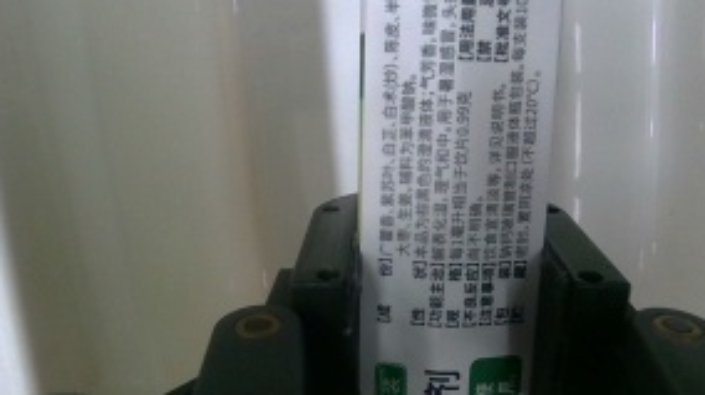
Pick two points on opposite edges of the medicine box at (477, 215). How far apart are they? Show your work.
Actual size: about 2.8 cm
Endpoints: (358, 213), (544, 217)
Size in the image = sqrt((544 - 358)^2 + (217 - 213)^2) = 186 px
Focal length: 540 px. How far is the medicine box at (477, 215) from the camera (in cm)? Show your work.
Distance = focal length * actual size / size in the image = 540 * 2.8 / 186 = 8.1 cm
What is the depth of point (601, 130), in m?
0.205
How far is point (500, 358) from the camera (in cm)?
8.5
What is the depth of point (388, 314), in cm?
8.3
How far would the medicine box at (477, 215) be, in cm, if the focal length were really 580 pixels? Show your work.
Distance = focal length * actual size / size in the image = 580 * 2.8 / 186 = 8.7 cm
